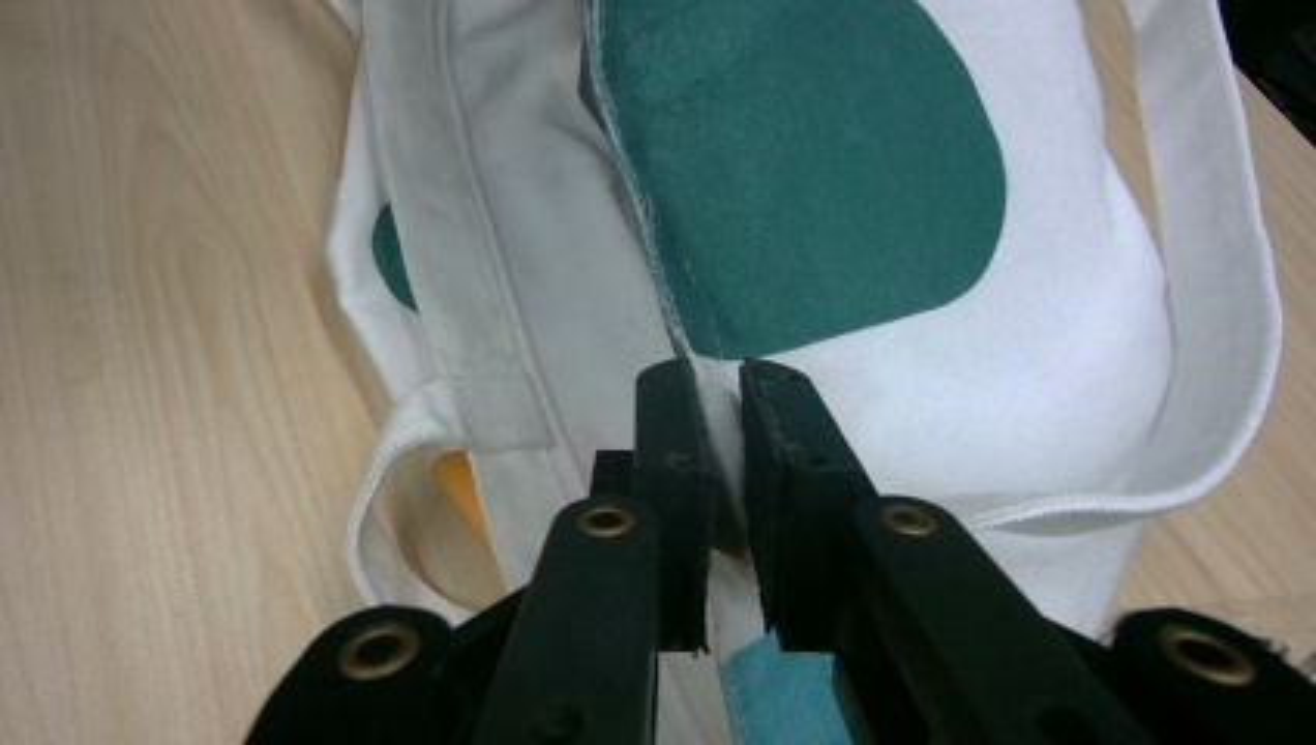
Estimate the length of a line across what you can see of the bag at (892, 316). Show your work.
Real size ≈ 23.2 cm
Opposite edges: (352, 316), (1277, 316)
Apparent size = 1277 - 352 = 925 px
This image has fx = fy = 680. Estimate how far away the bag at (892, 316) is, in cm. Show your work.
Distance from the camera = focal length · real size / apparent size = 680 · 23.2 / 925 = 17.1 cm
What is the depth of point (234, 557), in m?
0.18
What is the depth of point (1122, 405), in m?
0.16
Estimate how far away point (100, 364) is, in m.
0.20
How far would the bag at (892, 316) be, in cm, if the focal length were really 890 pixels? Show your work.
Distance from the camera = focal length · real size / apparent size = 890 · 23.2 / 925 = 22.3 cm
